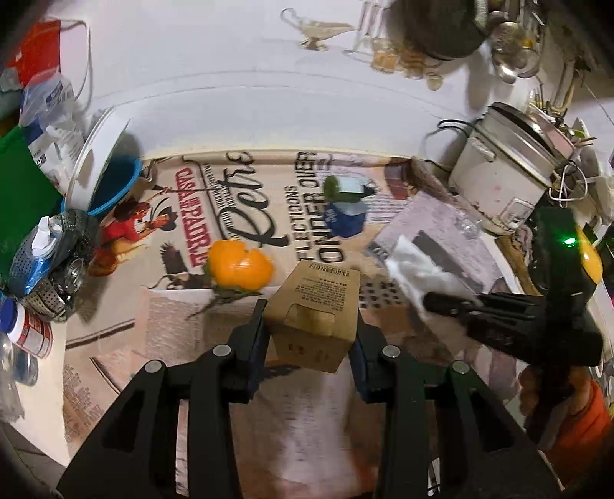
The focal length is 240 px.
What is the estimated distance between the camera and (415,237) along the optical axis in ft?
1.28

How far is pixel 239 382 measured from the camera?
0.07 metres

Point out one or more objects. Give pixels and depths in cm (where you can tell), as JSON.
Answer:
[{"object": "white rice cooker", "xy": [506, 180]}, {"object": "small brown cardboard box", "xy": [312, 310], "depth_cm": 10.1}, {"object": "orange sleeve", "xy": [579, 433]}, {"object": "printed tablecloth", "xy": [237, 214], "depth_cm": 35.8}, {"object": "blue bowl", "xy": [111, 188], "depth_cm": 29.8}]

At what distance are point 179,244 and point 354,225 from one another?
0.854 feet

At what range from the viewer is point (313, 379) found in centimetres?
22.1

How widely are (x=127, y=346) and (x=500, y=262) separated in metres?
0.67

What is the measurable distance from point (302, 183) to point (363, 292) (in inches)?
9.41

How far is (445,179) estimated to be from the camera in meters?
0.54

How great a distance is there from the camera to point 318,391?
8.42 inches

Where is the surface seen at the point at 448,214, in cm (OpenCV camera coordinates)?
(31.8, -7.5, 46.2)

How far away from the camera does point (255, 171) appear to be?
439 millimetres

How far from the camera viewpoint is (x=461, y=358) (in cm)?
24.9

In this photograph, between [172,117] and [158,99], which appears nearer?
[158,99]

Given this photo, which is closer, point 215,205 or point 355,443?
point 355,443

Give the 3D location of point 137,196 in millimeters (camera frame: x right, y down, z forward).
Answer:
(-316, -95, 348)

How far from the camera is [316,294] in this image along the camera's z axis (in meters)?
0.11

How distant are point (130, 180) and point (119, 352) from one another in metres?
0.27

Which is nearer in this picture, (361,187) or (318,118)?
(361,187)
